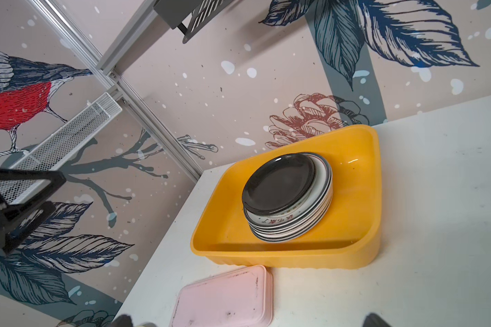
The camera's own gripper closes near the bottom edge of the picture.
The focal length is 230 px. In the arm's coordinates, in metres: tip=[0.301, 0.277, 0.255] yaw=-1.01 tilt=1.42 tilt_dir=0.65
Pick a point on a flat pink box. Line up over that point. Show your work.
Flat pink box: pixel (223, 302)
Spot straight below the gripper: below the image
Error right in the image ~ -0.176 m
Error up in the image ~ 0.159 m
Image right, in the arm's axes = (cos(yaw), sin(yaw)) = (cos(-1.01), sin(-1.01)) = (0.532, -0.847)
Image up, in the arm's axes = (-sin(yaw), cos(yaw)) = (0.847, 0.532)
Move = error right * image right + error up * image up = -0.176 * (0.532, -0.847) + 0.159 * (0.847, 0.532) = (0.041, 0.234) m
Target = tip + move = (0.301, 0.277) + (0.041, 0.234) = (0.342, 0.511) m
Distance to move = sqrt(0.041**2 + 0.234**2) = 0.238 m
Lined up before the move (within 0.02 m)? 0.238 >= 0.02, so no
